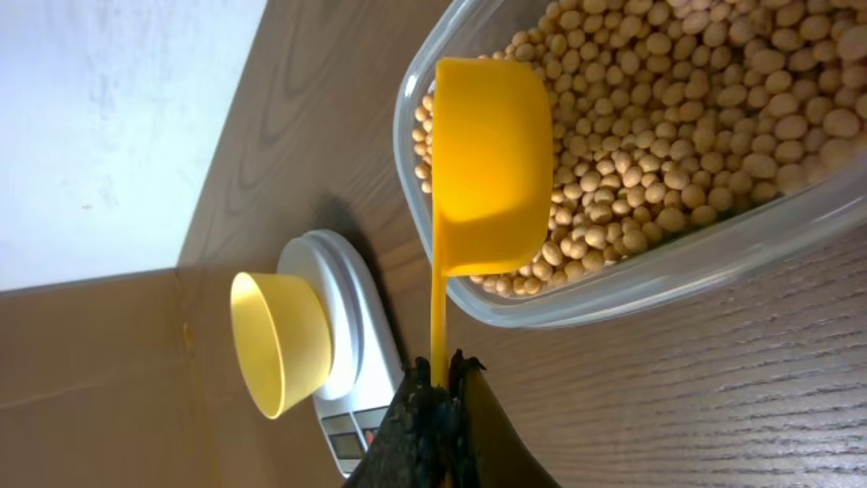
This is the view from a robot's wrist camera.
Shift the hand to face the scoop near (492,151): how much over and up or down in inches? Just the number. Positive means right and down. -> (0.6, -1.9)
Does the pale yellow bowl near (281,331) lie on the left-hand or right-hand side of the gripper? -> left
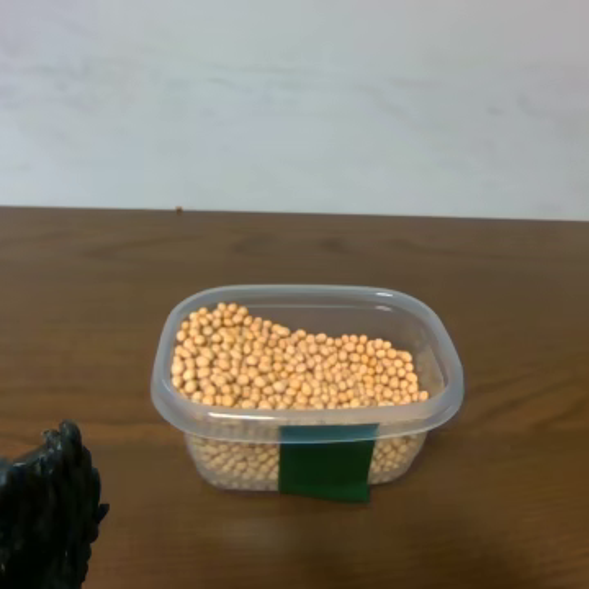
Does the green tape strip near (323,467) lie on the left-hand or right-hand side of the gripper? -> left
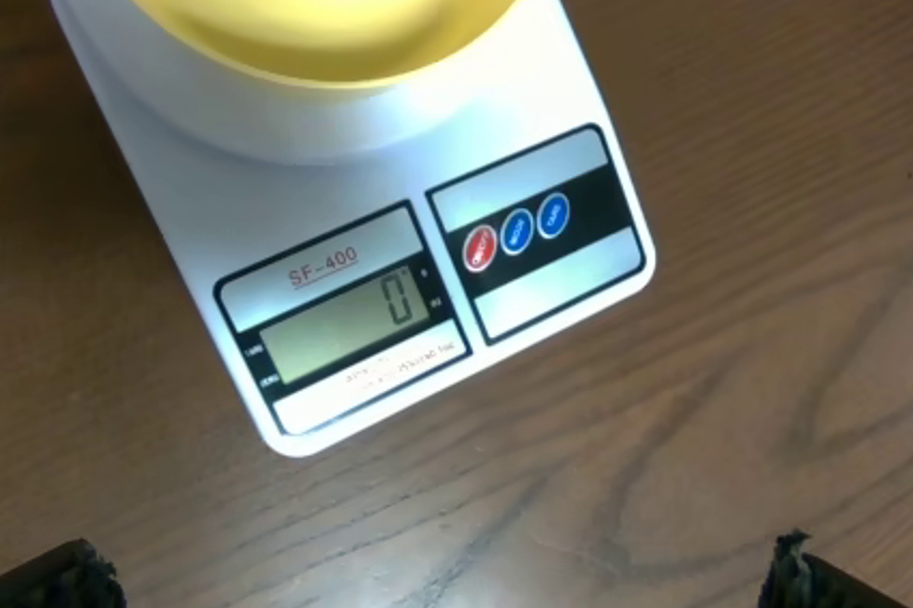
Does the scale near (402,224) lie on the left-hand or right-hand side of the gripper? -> left
